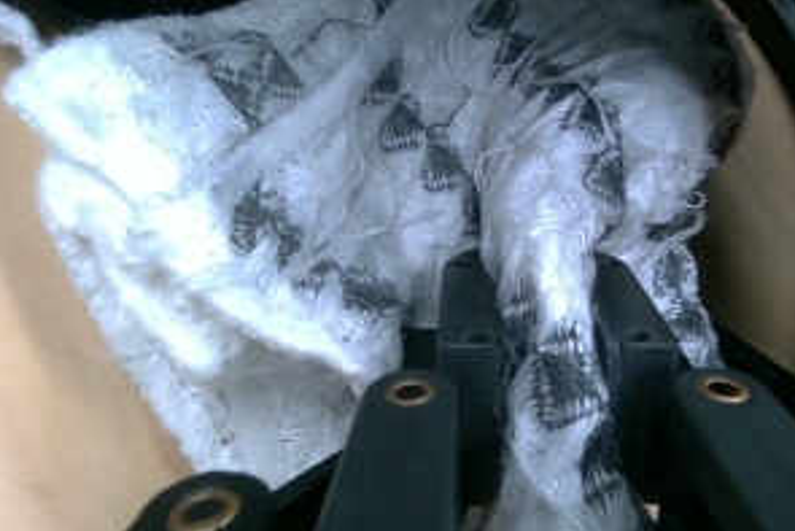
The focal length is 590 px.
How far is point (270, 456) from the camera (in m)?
0.079
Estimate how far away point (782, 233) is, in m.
0.182
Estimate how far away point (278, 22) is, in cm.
10.6
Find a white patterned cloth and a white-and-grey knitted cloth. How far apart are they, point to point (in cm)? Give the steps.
White patterned cloth: at (357, 203), depth ≈ 9.7 cm
White-and-grey knitted cloth: at (319, 203), depth ≈ 9.4 cm
Difference across the image ≈ 0.5 cm
Depth difference = 9.7 − 9.4 = 0.3 cm
Straight-line distance = √(difference across the image² + depth difference²) = √(0.5² + 0.3²) = 0.6 cm
